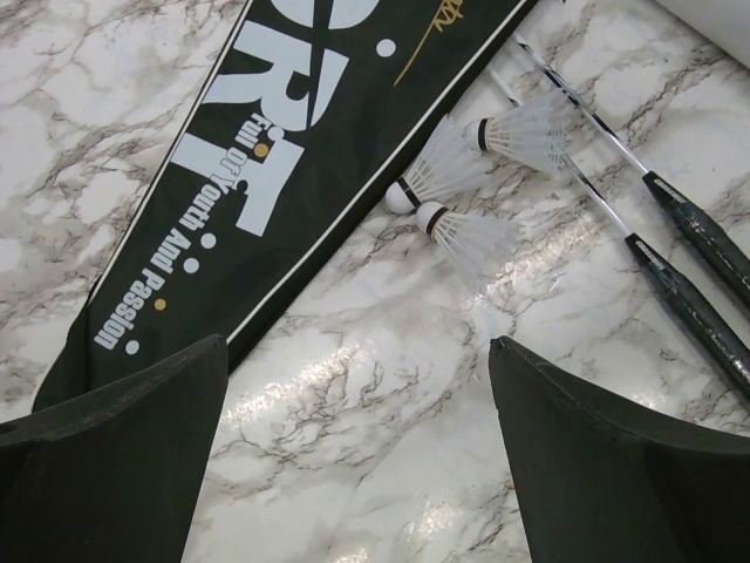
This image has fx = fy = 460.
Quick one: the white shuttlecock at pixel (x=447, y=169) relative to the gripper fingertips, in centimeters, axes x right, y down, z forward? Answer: (5.8, -10.7, 19.7)
